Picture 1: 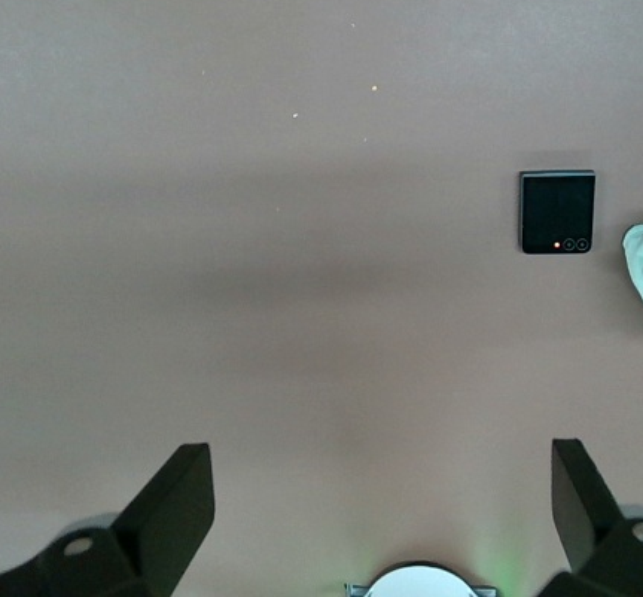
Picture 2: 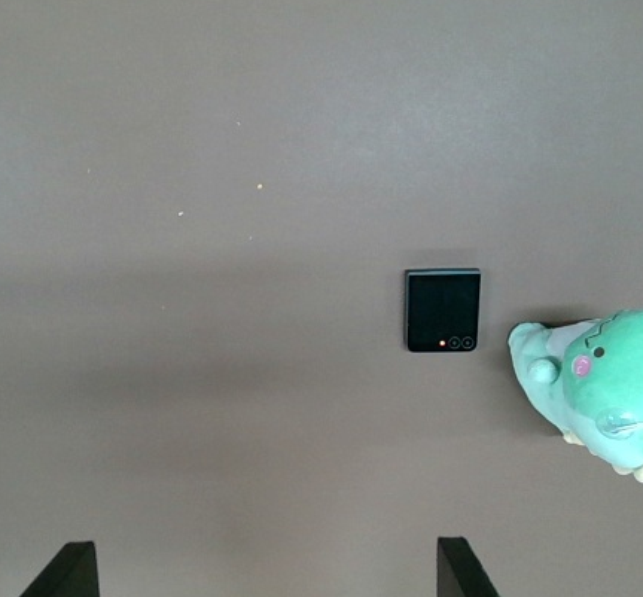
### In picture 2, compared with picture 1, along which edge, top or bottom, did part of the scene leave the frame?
bottom

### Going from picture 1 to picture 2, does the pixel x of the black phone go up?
no

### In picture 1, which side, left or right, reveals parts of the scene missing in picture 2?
left

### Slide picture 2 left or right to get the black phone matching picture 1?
right

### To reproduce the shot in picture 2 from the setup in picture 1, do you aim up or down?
up

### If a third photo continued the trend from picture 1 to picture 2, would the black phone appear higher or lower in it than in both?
lower

